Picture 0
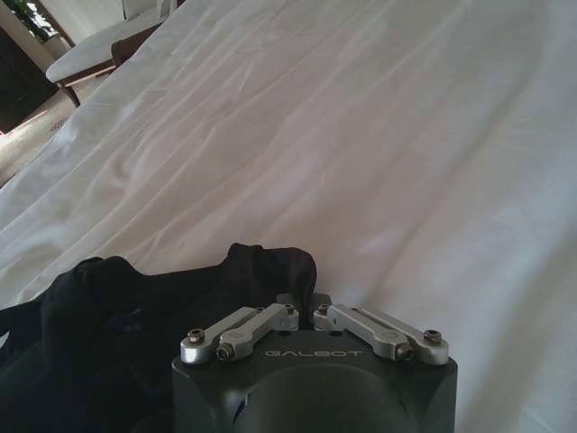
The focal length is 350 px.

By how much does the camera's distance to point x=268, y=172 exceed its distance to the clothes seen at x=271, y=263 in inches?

3.9 inches

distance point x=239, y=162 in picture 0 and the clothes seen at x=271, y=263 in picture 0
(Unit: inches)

6.8 inches

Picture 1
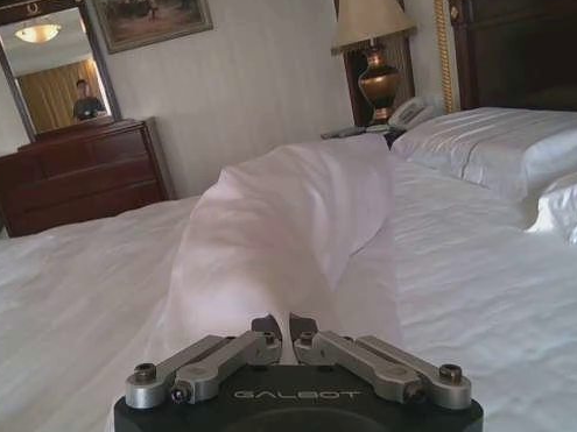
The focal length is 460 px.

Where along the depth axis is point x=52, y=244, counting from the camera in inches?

56.9 inches

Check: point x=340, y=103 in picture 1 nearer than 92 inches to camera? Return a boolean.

false

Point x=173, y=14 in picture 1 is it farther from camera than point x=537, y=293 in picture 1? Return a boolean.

true

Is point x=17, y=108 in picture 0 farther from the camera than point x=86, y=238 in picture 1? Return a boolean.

true

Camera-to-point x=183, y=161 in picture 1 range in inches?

140.3 inches

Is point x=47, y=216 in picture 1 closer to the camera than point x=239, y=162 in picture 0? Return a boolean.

false

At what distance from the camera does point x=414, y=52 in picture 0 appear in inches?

15.9 inches

